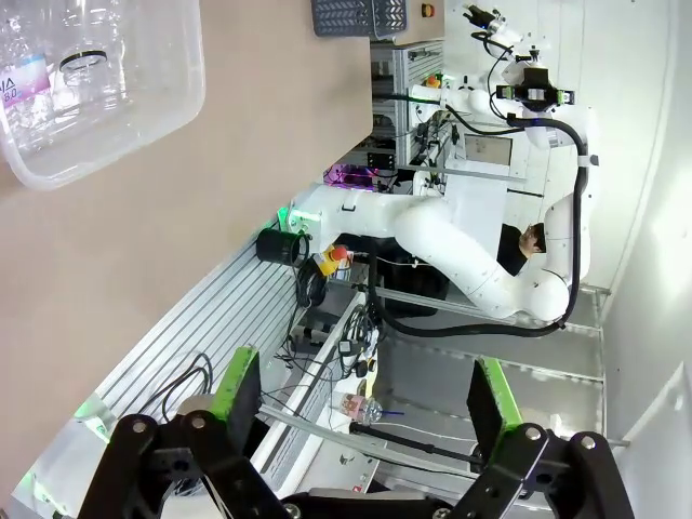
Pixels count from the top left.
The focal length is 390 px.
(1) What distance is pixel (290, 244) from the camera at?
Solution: Around 897 millimeters
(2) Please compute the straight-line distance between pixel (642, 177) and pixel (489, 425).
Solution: Around 3032 millimeters
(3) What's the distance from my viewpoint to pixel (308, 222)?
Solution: Around 969 millimeters
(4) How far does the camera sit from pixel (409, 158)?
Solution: Around 2006 millimeters
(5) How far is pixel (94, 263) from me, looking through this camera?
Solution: Around 371 millimeters
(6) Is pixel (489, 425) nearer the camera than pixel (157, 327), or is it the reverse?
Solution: Pixel (489, 425)
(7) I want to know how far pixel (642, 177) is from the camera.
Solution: Around 2196 millimeters
